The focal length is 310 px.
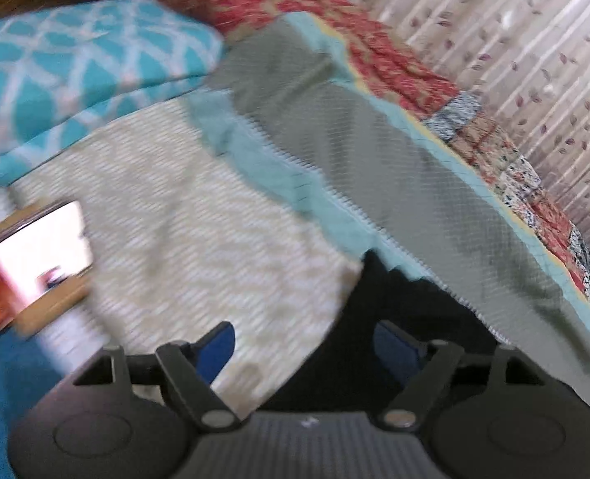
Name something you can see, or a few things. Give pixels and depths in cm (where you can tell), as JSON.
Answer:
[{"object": "curtain", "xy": [540, 55]}, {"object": "grey cloth", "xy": [384, 170], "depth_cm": 48.6}, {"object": "teal patterned pillow", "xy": [62, 75]}, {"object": "phone", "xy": [25, 260]}, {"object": "red patchwork quilt", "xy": [384, 50], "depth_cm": 72.8}, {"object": "black pants", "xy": [349, 357]}]

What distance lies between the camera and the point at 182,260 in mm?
265

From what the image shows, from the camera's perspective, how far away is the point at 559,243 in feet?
2.161

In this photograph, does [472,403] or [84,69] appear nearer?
[472,403]

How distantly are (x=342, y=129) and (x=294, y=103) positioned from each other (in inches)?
3.56

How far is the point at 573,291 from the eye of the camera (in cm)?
49.7

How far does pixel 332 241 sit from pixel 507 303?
39.0cm

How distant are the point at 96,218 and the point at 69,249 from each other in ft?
0.184

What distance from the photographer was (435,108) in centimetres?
72.2

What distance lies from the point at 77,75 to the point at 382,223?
456mm

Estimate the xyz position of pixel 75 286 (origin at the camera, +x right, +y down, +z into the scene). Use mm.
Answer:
(-176, 34, 199)

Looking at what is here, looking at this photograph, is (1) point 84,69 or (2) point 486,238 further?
(2) point 486,238

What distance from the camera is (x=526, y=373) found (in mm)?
66

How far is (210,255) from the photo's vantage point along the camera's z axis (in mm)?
286

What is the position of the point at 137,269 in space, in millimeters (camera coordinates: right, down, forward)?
(-134, 24, 237)

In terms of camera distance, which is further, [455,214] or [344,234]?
[455,214]

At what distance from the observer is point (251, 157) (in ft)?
1.340

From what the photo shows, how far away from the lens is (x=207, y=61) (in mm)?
436
